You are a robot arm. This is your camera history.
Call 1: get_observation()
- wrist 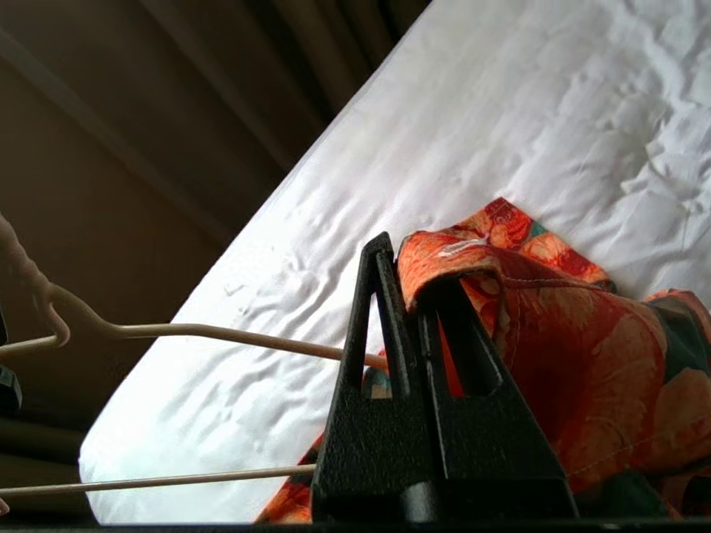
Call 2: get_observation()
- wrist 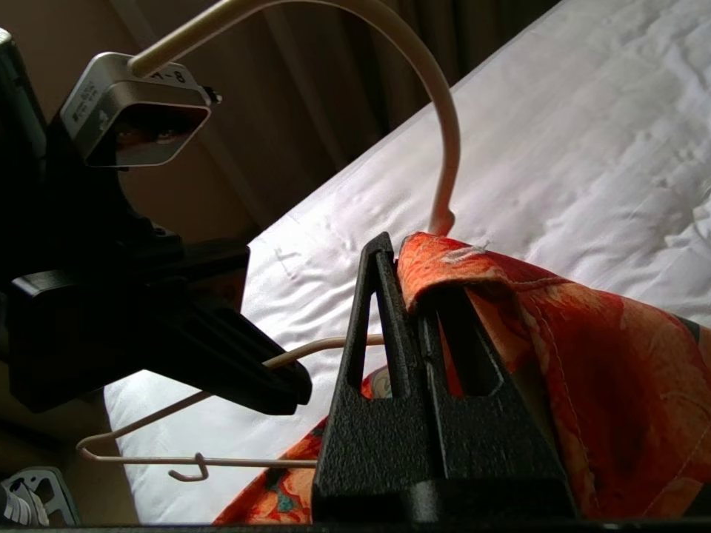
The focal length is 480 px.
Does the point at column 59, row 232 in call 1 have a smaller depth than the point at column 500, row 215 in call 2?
no
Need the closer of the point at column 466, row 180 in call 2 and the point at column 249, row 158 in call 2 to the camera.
the point at column 466, row 180 in call 2
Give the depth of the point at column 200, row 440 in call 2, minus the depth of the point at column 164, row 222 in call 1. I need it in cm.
-96 centimeters
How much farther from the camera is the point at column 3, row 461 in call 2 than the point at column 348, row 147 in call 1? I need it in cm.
52 centimeters
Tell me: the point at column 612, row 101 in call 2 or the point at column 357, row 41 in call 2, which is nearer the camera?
the point at column 612, row 101 in call 2
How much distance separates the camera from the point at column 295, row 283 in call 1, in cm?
63 centimeters
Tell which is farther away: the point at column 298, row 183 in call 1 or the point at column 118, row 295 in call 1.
the point at column 118, row 295 in call 1
